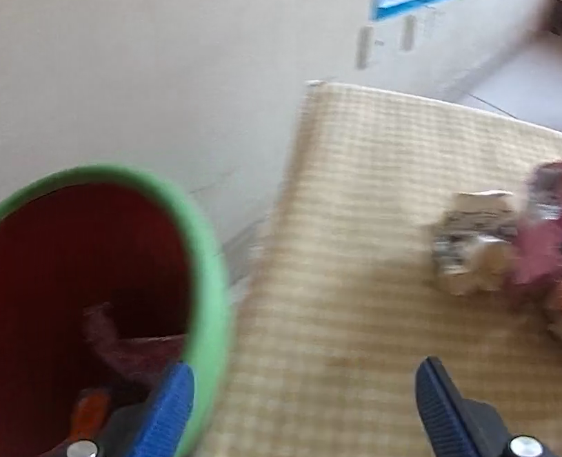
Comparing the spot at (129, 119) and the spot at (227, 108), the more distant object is the spot at (227, 108).
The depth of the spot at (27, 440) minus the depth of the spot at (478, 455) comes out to 9.0 in.
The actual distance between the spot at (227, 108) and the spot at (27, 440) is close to 18.7 in.
